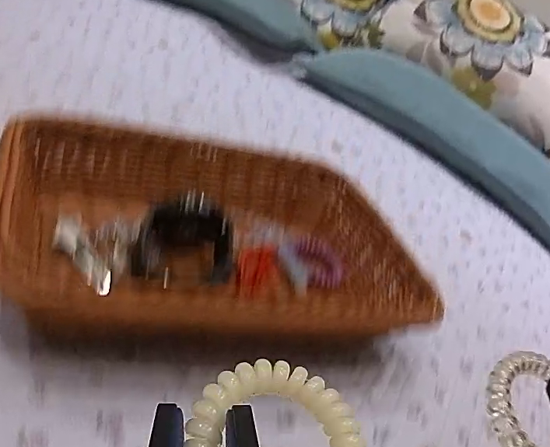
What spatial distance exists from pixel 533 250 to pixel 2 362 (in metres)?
0.78

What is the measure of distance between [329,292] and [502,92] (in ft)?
2.63

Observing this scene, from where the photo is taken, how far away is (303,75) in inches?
36.50

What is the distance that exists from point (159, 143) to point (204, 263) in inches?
4.38

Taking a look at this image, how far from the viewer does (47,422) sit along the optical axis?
0.615 ft

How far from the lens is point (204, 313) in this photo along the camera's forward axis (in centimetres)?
21.6

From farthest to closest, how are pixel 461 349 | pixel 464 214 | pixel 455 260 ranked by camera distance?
pixel 464 214
pixel 455 260
pixel 461 349

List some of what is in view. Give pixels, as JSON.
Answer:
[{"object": "cream spiral hair tie", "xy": [320, 406]}, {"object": "brown wicker basket", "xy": [31, 167]}, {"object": "clear hair tie", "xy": [511, 427]}]

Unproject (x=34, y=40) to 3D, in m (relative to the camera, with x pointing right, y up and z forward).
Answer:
(-0.334, 0.278, 0.600)

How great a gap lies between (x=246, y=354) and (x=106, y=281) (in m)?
0.10

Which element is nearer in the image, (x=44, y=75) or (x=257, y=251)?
(x=257, y=251)

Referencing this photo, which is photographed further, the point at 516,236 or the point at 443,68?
the point at 443,68

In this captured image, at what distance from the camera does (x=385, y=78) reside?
0.87 m

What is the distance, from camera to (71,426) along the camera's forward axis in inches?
7.58

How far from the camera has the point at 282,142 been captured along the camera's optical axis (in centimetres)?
64.8

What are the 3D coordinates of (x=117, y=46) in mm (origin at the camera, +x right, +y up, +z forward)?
(-246, 297, 719)

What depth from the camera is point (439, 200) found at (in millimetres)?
704

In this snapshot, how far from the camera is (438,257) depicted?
0.55m
